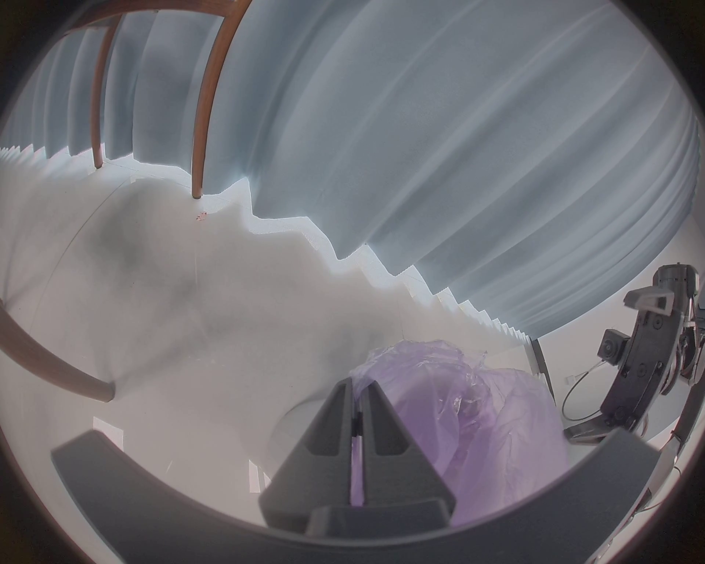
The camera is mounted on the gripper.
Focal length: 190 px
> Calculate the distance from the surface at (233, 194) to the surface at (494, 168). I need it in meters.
0.598
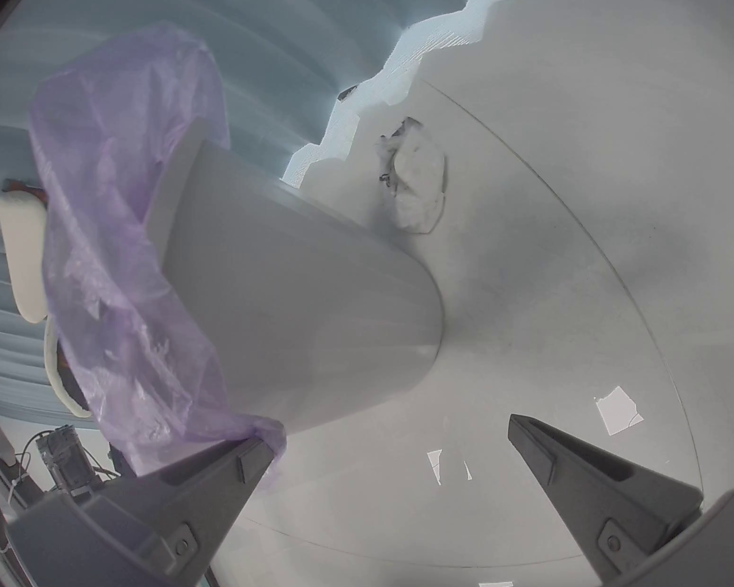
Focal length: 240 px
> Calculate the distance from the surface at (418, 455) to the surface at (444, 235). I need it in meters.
0.242
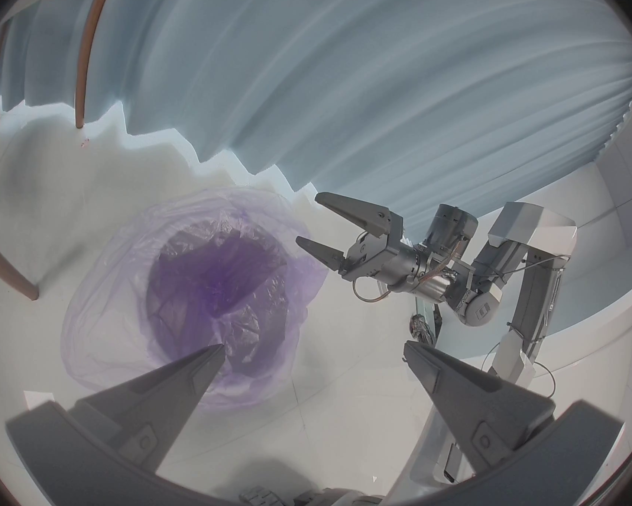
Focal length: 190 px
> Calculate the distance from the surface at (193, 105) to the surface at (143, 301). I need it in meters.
0.504
